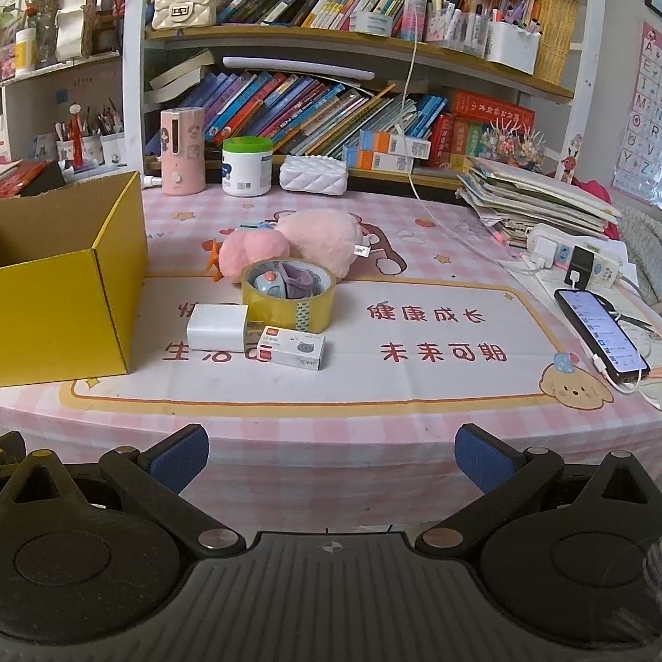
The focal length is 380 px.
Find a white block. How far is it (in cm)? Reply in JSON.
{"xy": [216, 328], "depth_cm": 31.5}
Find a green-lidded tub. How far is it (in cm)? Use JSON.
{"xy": [247, 165], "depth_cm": 60.5}
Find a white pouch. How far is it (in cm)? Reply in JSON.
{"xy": [314, 174], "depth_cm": 64.7}
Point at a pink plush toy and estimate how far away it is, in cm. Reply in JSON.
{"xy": [292, 240], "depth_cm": 41.8}
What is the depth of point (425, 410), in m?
0.30
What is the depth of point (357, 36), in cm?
55.2
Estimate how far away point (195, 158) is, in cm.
60.8
